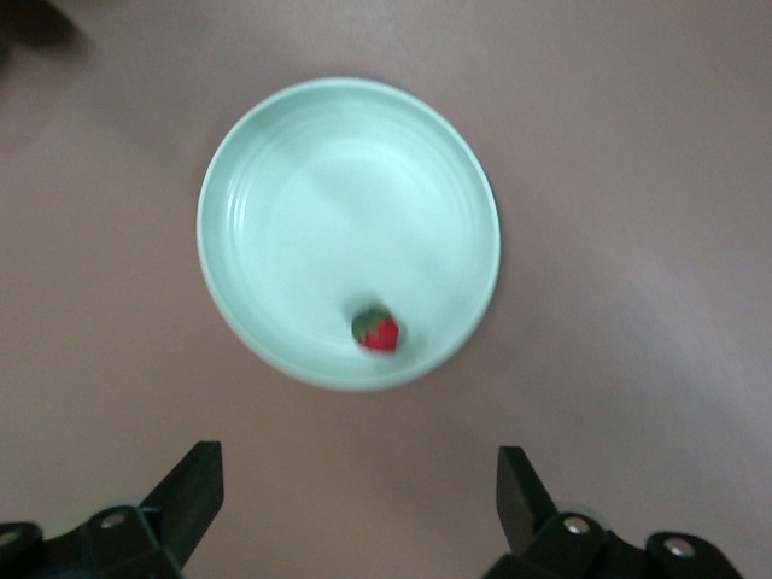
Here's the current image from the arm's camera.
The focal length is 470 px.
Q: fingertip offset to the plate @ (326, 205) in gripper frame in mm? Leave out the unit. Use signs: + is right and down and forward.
(-33, -109, 162)

